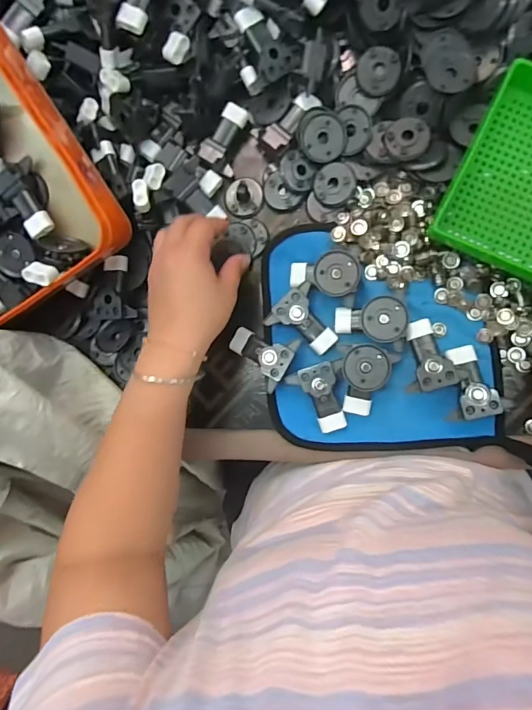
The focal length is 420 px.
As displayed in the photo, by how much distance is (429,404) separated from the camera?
387mm

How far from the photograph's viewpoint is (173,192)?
0.414 metres

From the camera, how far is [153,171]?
0.408 meters

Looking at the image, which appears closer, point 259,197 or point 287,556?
point 287,556

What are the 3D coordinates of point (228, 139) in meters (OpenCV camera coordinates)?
(-0.039, -0.220, 0.430)

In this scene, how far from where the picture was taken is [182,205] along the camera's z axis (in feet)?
1.428

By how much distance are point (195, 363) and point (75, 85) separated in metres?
0.319

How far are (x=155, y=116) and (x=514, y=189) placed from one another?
352mm

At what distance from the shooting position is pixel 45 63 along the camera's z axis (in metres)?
0.395

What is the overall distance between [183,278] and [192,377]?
0.262 feet

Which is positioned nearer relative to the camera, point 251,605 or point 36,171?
point 251,605

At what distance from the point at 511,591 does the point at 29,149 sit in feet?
1.695

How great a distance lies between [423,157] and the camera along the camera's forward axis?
387 millimetres

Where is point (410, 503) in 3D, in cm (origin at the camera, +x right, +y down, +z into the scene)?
(11.6, 11.9, 33.7)

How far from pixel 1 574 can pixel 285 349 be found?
54.7 cm

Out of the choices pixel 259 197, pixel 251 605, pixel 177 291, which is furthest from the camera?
pixel 259 197

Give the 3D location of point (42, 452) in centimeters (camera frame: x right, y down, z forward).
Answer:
(-20.4, 8.8, 38.5)

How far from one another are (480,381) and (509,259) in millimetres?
110

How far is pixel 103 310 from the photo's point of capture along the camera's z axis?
1.417 feet

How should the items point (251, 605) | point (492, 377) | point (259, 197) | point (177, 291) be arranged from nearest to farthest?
point (251, 605) → point (177, 291) → point (492, 377) → point (259, 197)

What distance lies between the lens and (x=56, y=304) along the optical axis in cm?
47.5

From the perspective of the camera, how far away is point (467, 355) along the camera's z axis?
15.16 inches
